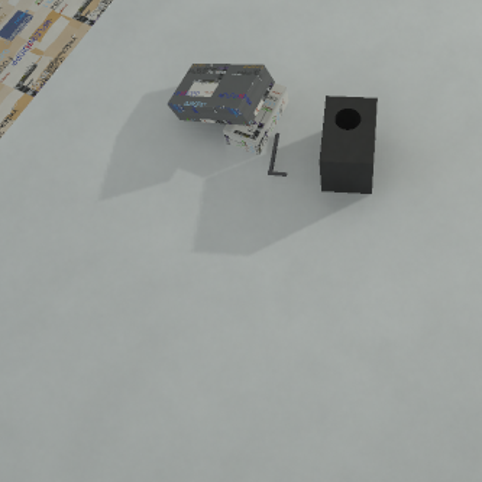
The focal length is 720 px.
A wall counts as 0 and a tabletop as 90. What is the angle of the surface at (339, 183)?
0°
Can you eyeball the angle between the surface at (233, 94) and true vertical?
67°
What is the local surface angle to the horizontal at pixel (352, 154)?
0°
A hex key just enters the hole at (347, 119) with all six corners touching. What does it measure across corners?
22mm
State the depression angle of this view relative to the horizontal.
63°
